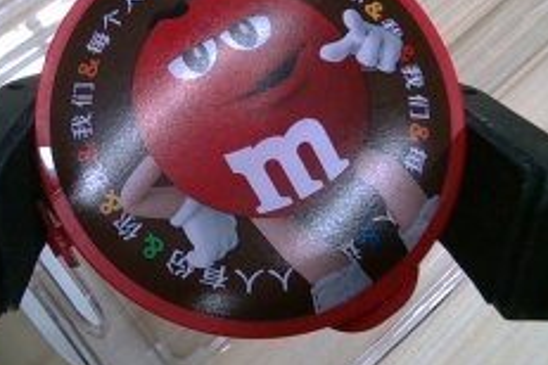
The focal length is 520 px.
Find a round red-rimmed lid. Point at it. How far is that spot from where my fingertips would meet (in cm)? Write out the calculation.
Where the fingertips would meet: at (247, 118), depth ≈ 11.2 cm
Round red-rimmed lid: at (247, 126), depth ≈ 8.3 cm
Ahead = object depth - fingertip depth = 8.3 - 11.2 = -2.9 cm
Right of the fingertips ≈ -0.3 cm
Down from the fingertips ≈ 0.1 cm
Total distance = √(ahead² + right² + down²) = √((-2.9)² + (-0.3)² + 0.1²) = 2.9 cm
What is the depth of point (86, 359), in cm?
17.3
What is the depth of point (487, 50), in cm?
20.8
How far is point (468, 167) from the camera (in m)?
0.09
